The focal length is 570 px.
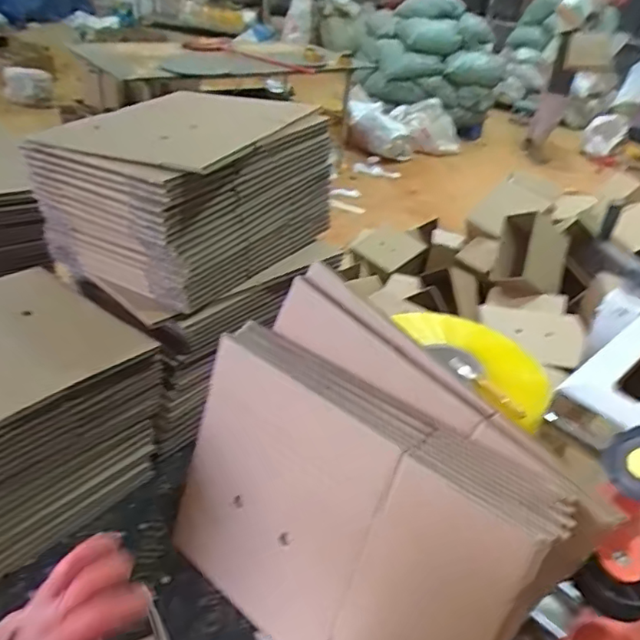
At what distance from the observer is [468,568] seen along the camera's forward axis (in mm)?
516

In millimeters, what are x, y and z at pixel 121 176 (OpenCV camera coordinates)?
(-282, -203, 805)

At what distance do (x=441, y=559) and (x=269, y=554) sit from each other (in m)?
0.228

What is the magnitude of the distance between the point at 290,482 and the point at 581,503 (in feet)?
0.991

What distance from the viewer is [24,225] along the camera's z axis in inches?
49.33

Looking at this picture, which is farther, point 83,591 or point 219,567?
point 219,567

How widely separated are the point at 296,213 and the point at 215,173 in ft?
0.824

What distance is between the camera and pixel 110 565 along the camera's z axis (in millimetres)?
360

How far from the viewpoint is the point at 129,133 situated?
2.933ft

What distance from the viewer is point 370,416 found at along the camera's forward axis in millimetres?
586

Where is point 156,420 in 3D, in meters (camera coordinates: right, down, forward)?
(-0.259, 0.159, 0.902)

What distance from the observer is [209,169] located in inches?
32.10

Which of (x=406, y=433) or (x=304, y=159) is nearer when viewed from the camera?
(x=406, y=433)

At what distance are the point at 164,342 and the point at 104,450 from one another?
17.8 centimetres

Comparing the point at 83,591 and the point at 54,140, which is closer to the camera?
the point at 83,591

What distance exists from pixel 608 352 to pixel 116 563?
1.978 feet

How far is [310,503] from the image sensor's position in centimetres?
63.3

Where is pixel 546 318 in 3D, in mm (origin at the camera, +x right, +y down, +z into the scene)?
(618, -3, 1545)

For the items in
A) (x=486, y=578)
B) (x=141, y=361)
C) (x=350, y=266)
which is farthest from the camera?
(x=350, y=266)

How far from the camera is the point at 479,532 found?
0.502m

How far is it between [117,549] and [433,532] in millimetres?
298

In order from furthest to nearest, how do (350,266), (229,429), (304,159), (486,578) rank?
(350,266)
(304,159)
(229,429)
(486,578)

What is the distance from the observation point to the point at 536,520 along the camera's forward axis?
19.10 inches
